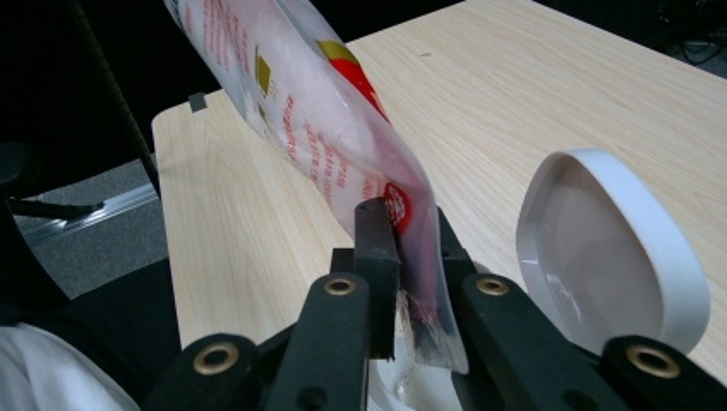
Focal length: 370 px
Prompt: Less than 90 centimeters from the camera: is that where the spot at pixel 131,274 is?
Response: Yes.

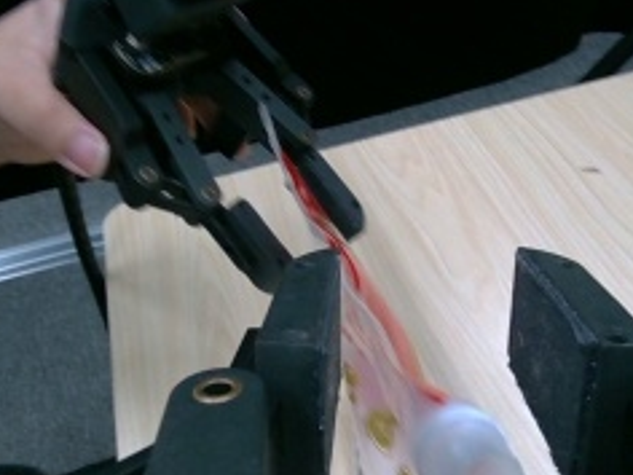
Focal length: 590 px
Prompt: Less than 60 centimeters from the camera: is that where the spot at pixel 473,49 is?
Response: No.

